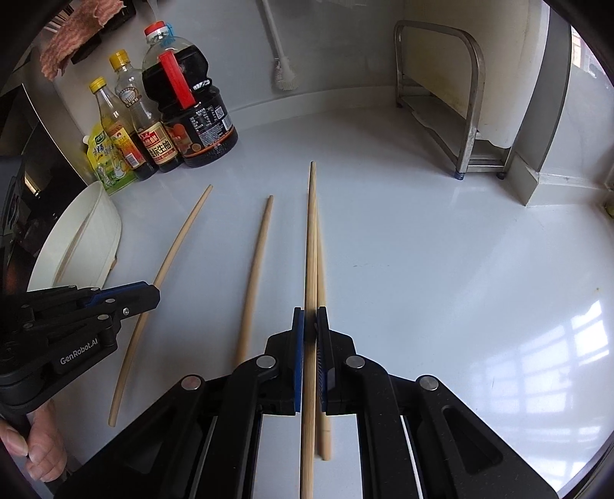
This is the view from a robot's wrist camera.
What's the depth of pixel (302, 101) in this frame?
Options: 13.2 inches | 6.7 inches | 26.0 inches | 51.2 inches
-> 13.2 inches
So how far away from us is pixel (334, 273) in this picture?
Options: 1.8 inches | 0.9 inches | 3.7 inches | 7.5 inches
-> 7.5 inches
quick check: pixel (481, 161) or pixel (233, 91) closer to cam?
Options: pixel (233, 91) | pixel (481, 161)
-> pixel (481, 161)
